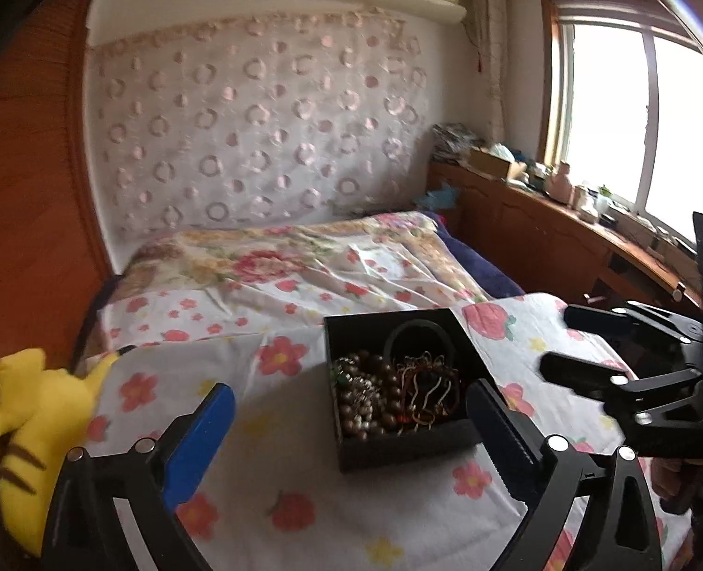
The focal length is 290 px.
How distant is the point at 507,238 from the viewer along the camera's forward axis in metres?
1.516

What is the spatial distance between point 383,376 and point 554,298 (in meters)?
0.376

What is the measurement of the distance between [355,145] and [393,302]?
1.511 meters

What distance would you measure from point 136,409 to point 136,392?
0.024 m

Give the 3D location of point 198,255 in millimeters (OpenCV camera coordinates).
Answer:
(-597, -124, 1014)

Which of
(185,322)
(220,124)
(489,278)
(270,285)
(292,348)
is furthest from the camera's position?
(220,124)

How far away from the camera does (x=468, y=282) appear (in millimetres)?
969

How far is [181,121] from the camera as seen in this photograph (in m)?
1.389

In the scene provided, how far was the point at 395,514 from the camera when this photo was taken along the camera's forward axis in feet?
0.527

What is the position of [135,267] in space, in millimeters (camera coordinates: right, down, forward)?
(-871, -88, 922)

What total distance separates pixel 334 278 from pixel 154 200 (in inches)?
61.43

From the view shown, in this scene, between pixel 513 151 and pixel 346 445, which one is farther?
pixel 513 151

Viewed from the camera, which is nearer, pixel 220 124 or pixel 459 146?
pixel 220 124

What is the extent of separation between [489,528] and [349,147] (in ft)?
6.842

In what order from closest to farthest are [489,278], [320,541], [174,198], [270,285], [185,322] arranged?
[320,541]
[185,322]
[270,285]
[489,278]
[174,198]

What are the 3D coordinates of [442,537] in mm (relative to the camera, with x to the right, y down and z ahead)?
(67, 181, 141)

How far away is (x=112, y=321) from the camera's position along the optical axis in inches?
24.37

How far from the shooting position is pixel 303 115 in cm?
165.8

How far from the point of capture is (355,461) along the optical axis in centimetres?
17.9

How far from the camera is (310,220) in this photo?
6.844 ft

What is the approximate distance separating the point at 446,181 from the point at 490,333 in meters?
1.897

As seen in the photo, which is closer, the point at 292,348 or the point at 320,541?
the point at 320,541

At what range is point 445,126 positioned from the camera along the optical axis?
6.375 ft
